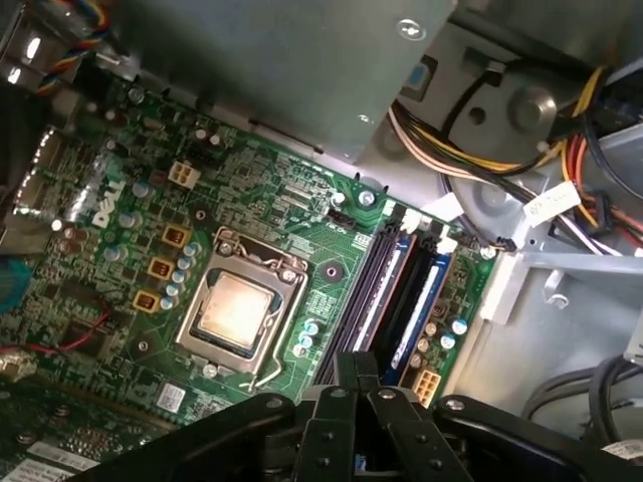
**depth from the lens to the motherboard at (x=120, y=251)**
around 20.0 cm

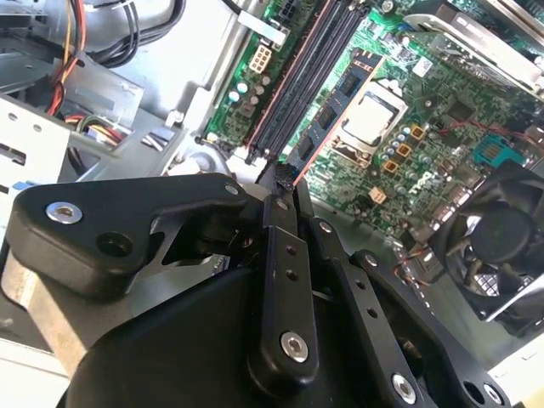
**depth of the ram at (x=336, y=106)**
around 14.6 cm

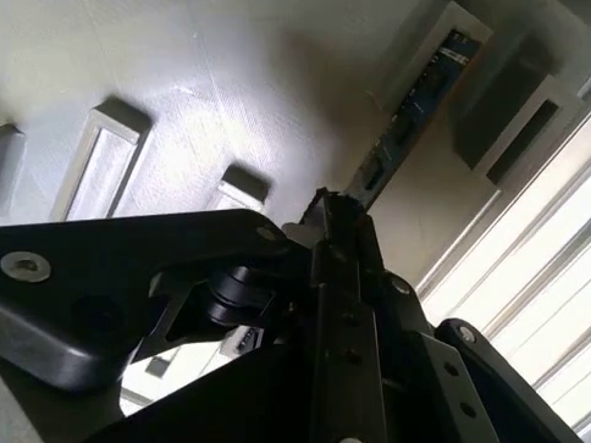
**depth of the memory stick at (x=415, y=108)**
around 15.5 cm

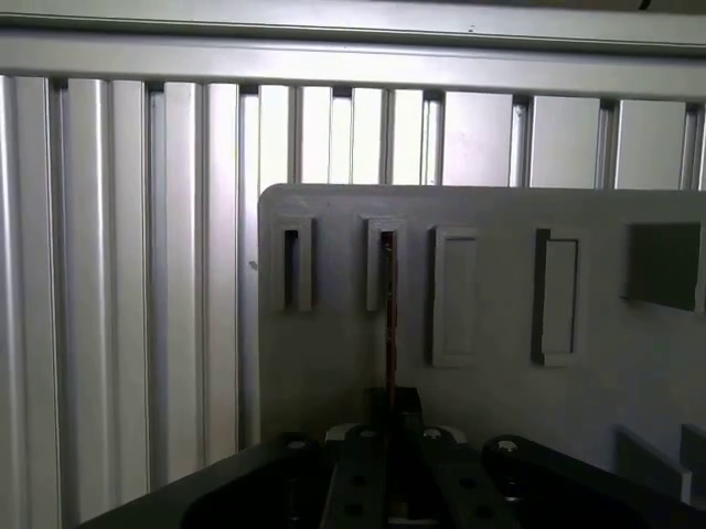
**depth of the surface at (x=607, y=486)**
around 9.4 cm

